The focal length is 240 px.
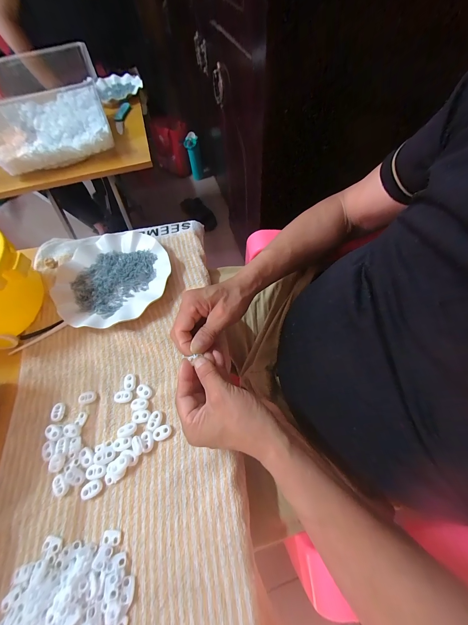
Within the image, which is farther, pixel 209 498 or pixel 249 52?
pixel 249 52

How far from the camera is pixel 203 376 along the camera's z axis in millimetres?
263

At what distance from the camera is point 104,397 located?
31.6 cm

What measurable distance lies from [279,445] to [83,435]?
245 millimetres

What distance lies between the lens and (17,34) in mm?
793

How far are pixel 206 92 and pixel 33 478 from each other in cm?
147.5

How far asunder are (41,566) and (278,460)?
0.856ft

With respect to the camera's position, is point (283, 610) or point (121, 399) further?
point (283, 610)

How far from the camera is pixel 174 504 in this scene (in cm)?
25.9

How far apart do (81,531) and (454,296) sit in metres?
0.415

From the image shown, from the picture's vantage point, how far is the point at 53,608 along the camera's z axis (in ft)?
0.703

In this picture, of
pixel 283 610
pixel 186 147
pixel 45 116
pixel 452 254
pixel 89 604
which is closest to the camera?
pixel 452 254

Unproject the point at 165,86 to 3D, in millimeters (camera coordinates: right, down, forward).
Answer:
(-299, -985, 1043)

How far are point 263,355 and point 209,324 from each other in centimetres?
13.3

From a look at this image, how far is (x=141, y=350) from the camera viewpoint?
346 mm

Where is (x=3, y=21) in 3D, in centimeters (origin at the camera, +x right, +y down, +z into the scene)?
(-72.9, -91.8, 75.5)

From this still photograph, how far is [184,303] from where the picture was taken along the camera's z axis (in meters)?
0.289

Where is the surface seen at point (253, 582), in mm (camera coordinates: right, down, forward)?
(19, 261, 231)

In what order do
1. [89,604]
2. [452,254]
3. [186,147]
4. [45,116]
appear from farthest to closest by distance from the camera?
[186,147] > [45,116] > [89,604] > [452,254]

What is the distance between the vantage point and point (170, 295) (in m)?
0.384

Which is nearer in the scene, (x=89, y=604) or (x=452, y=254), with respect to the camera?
(x=452, y=254)

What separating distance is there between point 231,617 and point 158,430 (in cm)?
17.4

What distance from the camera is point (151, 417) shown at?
29.8 cm
